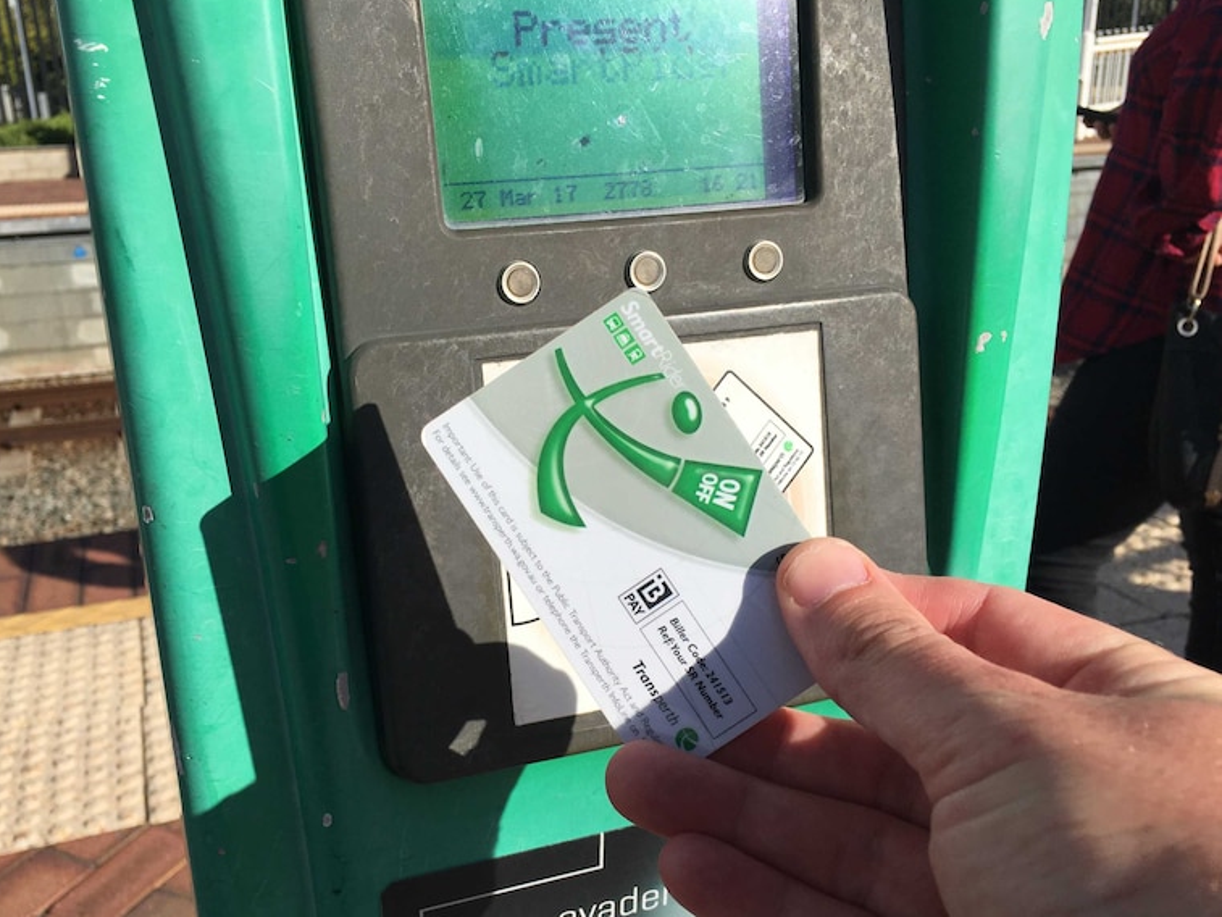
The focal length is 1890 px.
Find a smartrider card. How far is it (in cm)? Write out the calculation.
Location: (631, 527)
Endpoints: (541, 349), (741, 730)
Size in pixels = sqrt((741 - 541)^2 + (730 - 349)^2) = 430 px
True size: about 8.4 cm
Distance = focal length * true size / size in pixels = 1890 * 8.4 / 430 = 36.9 cm
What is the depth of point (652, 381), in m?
0.37
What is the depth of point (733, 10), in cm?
39.5
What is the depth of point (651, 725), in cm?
36.9
